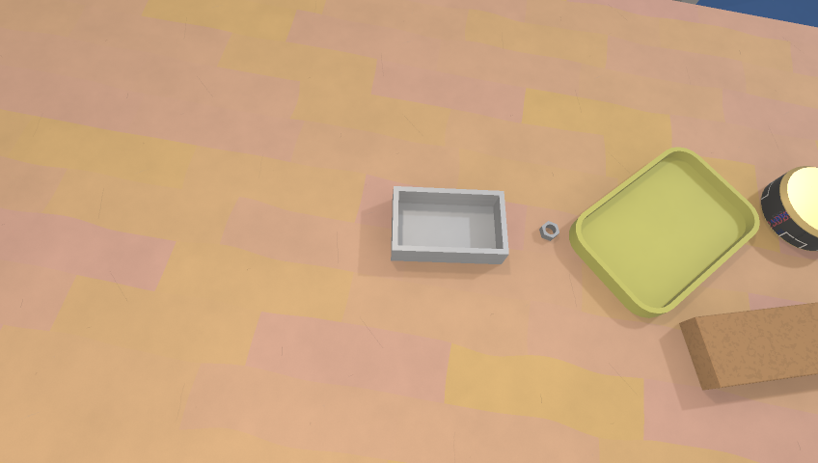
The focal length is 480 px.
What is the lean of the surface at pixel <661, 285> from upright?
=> 90 deg
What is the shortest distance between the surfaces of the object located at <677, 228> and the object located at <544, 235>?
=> 0.5 in
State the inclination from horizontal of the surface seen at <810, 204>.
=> 0 deg
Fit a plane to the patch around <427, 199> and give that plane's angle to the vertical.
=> 1 deg
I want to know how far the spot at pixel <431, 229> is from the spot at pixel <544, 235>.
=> 4.4 in
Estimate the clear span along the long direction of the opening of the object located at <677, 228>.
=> 6.7 in
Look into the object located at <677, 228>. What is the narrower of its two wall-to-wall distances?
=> 4.3 in
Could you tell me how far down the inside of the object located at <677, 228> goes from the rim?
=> 0.5 in
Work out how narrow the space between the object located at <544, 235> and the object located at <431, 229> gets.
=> 1.6 in
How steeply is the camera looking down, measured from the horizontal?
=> 66 deg
